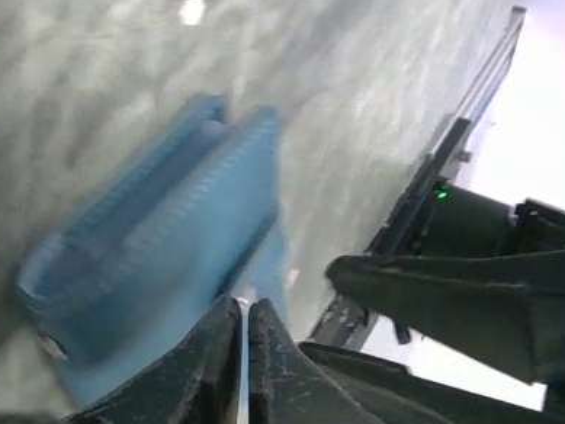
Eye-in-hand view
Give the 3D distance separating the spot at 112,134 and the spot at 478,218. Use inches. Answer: 14.6
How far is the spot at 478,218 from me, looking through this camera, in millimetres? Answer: 460
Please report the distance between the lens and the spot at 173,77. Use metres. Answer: 0.148
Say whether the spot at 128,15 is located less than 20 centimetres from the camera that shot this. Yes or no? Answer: yes
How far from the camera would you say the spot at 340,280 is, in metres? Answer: 0.180
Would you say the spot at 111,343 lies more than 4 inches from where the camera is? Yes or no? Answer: yes
